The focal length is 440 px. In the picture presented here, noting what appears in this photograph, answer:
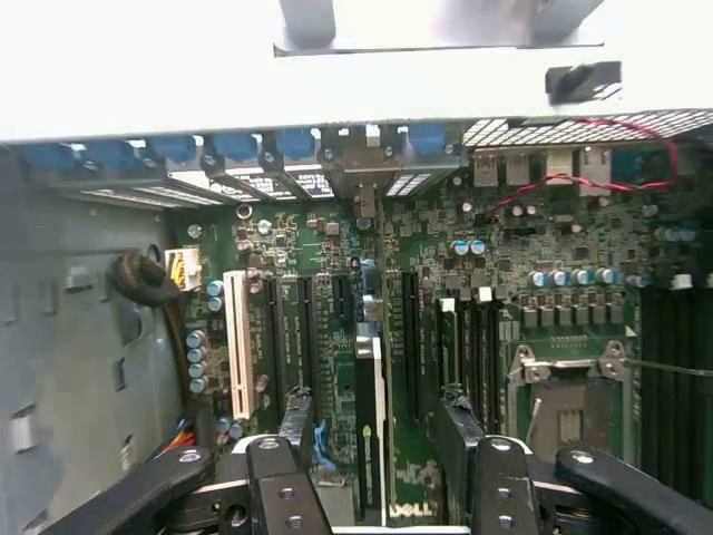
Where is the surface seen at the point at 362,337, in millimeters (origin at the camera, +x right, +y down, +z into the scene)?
(3, 30, 205)

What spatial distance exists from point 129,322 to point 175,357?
0.179ft

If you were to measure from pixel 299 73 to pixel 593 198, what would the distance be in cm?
21.6

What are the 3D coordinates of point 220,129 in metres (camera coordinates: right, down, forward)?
(-0.034, -0.036, 0.111)

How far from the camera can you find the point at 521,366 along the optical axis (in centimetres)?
26.5

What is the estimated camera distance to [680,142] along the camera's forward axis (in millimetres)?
224

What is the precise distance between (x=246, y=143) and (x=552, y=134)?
0.467 ft

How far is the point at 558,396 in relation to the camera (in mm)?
265

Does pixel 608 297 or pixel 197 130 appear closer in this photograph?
pixel 197 130

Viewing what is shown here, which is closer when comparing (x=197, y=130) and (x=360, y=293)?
(x=197, y=130)

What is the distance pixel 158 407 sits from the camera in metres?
0.241

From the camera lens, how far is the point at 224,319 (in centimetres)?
26.2

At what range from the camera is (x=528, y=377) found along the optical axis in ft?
0.856

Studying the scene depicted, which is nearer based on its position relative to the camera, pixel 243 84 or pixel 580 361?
pixel 243 84

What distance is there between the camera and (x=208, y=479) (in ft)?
0.297

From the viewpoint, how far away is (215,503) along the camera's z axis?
87 millimetres

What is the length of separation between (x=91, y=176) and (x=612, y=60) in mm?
163

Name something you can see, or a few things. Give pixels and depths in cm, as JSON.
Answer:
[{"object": "gpu", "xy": [373, 424], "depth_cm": 19.4}, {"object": "motherboard", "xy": [557, 256], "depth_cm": 26.1}]
